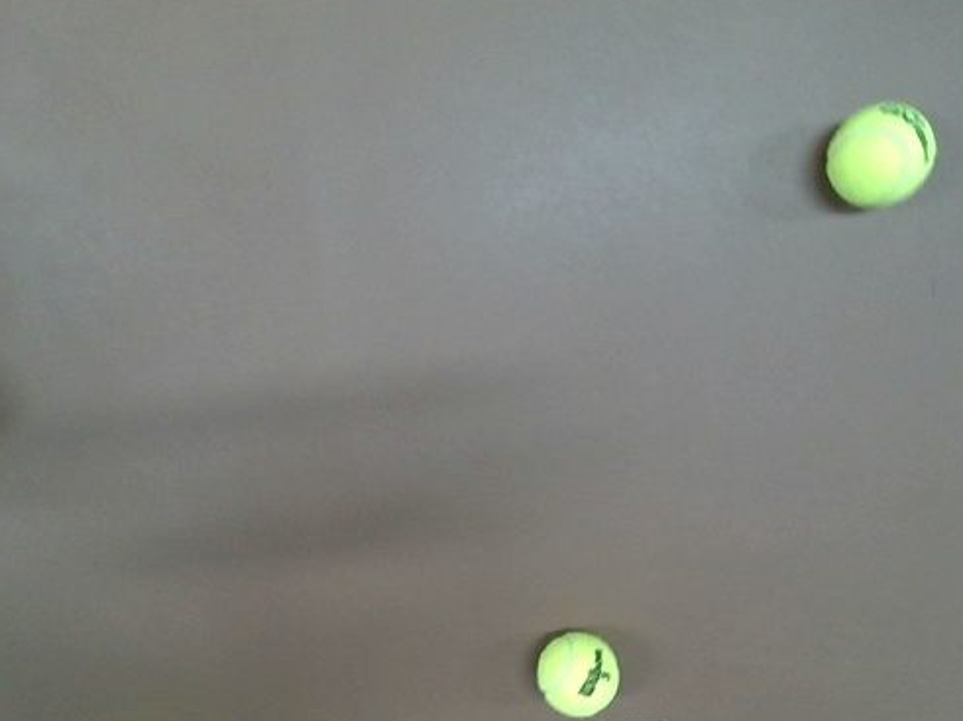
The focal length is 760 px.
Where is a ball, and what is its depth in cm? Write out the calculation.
Pixel: (881, 154)
Endpoints: (846, 120), (916, 189)
Apparent size = √((916 − 846)² + (189 − 120)²) = 98 px
Physical size ≈ 6.7 cm
Distance = focal length × physical size ÷ apparent size = 760 × 6.7 ÷ 98 = 52.0 cm
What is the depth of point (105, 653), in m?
0.70
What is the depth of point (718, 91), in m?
0.55
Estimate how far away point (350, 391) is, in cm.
62.3
